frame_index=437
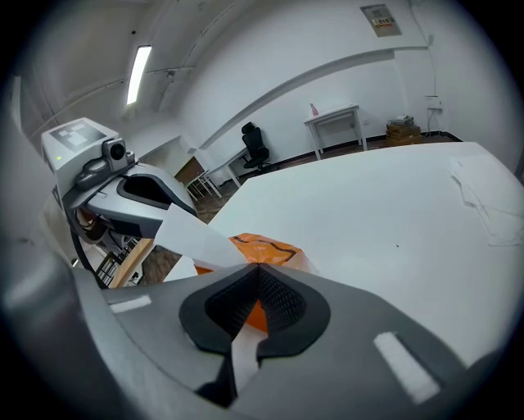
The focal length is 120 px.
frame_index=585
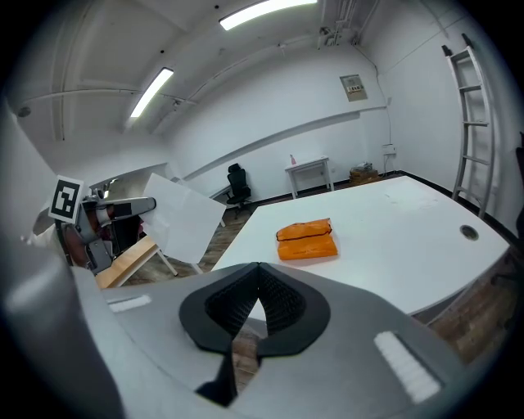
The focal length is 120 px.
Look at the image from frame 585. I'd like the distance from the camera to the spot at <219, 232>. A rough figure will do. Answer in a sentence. The distance between the lens and the spot at <219, 232> is 7 feet.
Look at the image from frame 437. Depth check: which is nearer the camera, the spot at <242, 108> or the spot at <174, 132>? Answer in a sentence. Out of the spot at <242, 108> and the spot at <174, 132>, closest to the camera is the spot at <242, 108>.
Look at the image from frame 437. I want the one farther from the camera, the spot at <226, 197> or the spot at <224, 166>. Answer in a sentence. From the camera's viewpoint, the farther of the spot at <226, 197> and the spot at <224, 166> is the spot at <226, 197>.
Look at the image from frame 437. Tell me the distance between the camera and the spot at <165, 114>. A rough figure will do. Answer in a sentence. The range from the camera to the spot at <165, 114> is 8 feet.
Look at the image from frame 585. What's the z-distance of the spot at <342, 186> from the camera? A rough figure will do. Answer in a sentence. The z-distance from the camera to the spot at <342, 186> is 7 feet.
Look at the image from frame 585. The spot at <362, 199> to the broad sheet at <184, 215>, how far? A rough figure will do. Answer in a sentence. The actual distance between the spot at <362, 199> and the broad sheet at <184, 215> is close to 2 feet.
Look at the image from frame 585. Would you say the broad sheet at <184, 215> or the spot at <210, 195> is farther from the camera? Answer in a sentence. When the broad sheet at <184, 215> and the spot at <210, 195> are compared by camera distance, the farther is the spot at <210, 195>.
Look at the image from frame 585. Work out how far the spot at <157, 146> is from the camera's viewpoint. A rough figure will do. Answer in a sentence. The distance from the camera to the spot at <157, 146> is 8 feet.
